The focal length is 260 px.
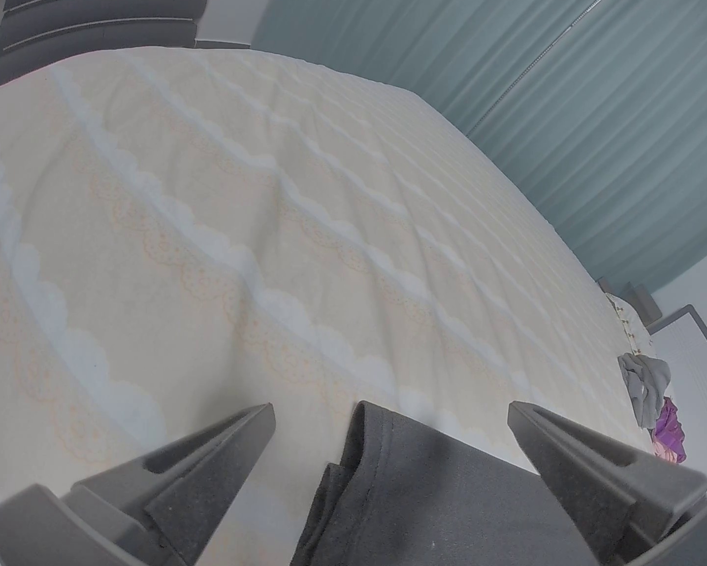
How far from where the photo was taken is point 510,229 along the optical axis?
0.426 meters

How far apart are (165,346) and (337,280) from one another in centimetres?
9.4

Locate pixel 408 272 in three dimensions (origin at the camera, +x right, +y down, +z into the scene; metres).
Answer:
(0.041, -0.008, 0.186)

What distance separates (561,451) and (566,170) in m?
1.616

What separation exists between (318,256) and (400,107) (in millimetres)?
610

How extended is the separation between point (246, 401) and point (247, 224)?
93mm

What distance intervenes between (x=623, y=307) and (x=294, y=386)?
5.512 ft

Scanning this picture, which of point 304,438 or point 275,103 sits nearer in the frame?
point 304,438

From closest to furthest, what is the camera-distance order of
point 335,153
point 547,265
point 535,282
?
1. point 335,153
2. point 535,282
3. point 547,265

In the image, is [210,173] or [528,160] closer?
[210,173]

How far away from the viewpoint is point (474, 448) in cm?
11.5

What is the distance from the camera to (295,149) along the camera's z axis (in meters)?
0.207

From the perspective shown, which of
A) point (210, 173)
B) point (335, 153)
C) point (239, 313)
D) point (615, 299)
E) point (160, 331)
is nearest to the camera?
point (160, 331)

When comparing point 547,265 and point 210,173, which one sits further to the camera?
point 547,265

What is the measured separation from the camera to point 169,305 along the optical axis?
9.7 centimetres

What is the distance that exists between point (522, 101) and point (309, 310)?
5.025 ft

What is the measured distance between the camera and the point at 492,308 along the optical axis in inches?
8.76

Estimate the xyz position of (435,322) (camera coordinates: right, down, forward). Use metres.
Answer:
(0.057, 0.028, 0.171)

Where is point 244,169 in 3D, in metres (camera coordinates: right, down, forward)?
(-0.077, -0.077, 0.163)

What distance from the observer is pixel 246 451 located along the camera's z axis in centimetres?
7.5

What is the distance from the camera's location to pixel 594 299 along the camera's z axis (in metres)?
0.671

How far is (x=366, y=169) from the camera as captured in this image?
0.817 ft

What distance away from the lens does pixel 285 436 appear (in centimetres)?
9.2
